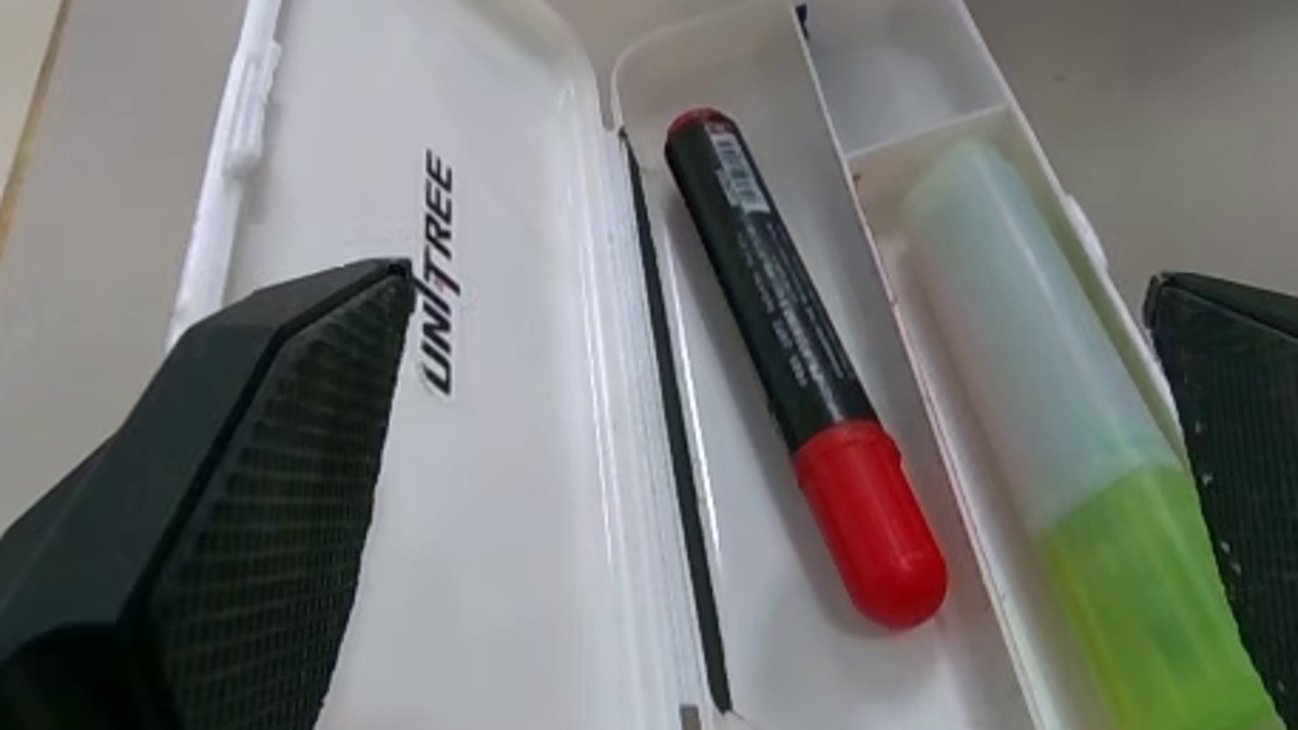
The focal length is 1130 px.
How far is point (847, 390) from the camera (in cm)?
19.9
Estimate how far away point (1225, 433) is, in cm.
8.9
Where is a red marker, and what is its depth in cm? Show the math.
Pixel: (850, 464)
Opposite edges: (764, 385), (844, 349)
Span in the image = sqrt((844 - 764)^2 + (385 - 349)^2) = 88 px
Real span: about 1.6 cm
Distance = focal length * real span / span in the image = 1130 * 1.6 / 88 = 20.5 cm
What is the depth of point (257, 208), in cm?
15.6
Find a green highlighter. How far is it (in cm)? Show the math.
Pixel: (1100, 484)
Opposite edges: (1009, 480), (1151, 416)
Span in the image = sqrt((1151 - 1009)^2 + (480 - 416)^2) = 156 px
Real span: about 2.5 cm
Distance = focal length * real span / span in the image = 1130 * 2.5 / 156 = 18.1 cm
